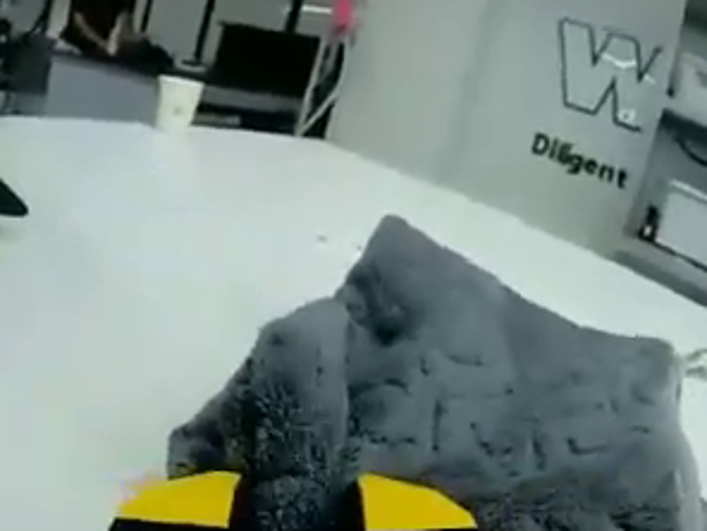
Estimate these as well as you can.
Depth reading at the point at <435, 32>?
~95.1 inches.
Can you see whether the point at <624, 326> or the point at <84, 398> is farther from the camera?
The point at <624, 326>.
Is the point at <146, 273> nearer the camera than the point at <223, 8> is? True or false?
True.
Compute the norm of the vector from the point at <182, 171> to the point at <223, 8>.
~146.4 inches.
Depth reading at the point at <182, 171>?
~21.0 inches.
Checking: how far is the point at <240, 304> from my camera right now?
~11.3 inches.
